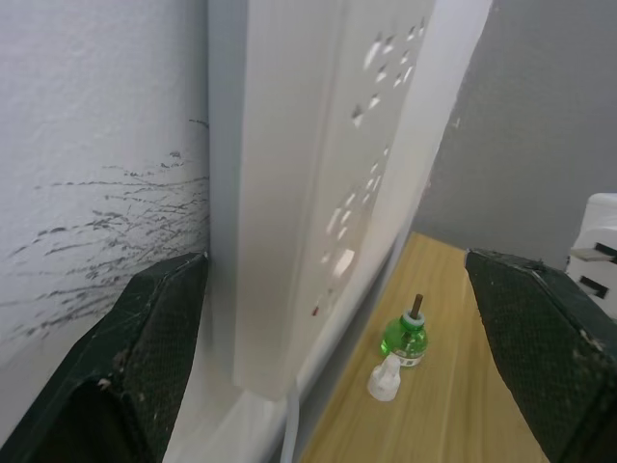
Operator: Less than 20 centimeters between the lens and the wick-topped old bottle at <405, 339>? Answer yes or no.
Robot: No
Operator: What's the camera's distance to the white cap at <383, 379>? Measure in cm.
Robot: Its depth is about 32.0 centimeters.
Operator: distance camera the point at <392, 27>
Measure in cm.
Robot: About 9.9 centimeters.
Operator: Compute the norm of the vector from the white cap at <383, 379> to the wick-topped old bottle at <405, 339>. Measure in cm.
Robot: It's about 5.2 centimeters.
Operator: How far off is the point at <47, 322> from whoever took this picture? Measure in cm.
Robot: Estimated at 7.3 centimeters.
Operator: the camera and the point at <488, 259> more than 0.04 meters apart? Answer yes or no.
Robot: Yes
